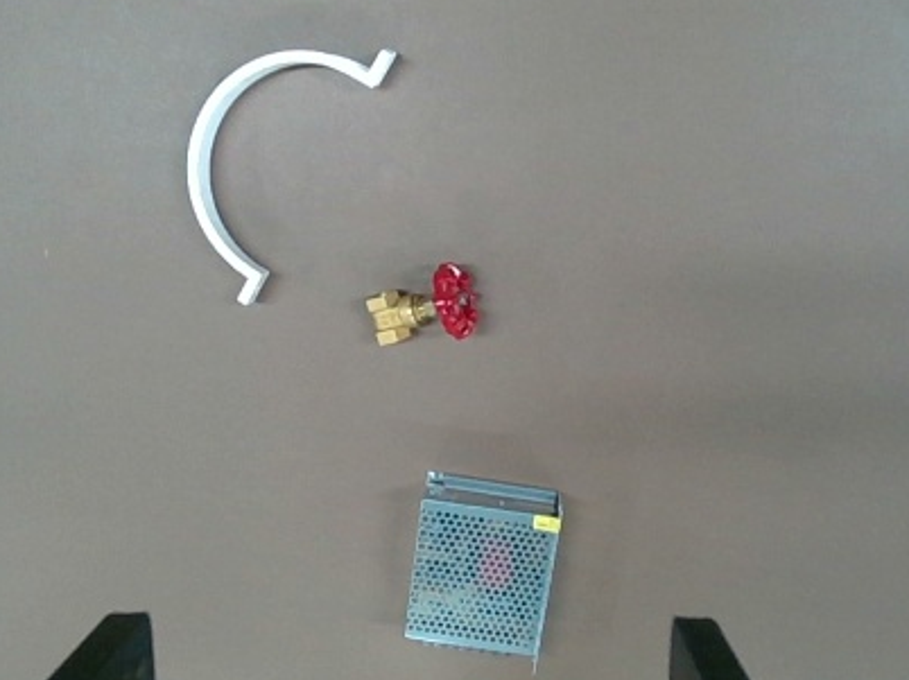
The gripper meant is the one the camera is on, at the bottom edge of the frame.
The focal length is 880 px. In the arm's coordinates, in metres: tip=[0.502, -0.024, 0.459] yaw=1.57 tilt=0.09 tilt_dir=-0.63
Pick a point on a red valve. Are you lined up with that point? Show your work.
Red valve: at (455, 301)
Spot straight below the gripper: (485, 318)
Offset right in the image ≈ -0.019 m
Offset up in the image ≈ 0.018 m
Image right, in the arm's axes = (cos(yaw), sin(yaw)) = (cos(1.57), sin(1.57)) = (0.001, 1.000)
Image up, in the arm's axes = (-sin(yaw), cos(yaw)) = (-1.000, 0.001)
Move = offset right × image right + offset up × image up = -0.019 × (0.001, 1.000) + 0.018 × (-1.000, 0.001) = (-0.018, -0.019) m
Goal = tip + move = (0.502, -0.024) + (-0.018, -0.019) = (0.484, -0.043) m
Length of the move = √((-0.018)² + (-0.019)²) = 0.026 m
Lined up (within 0.02 m)? 0.026 ≥ 0.02, so no
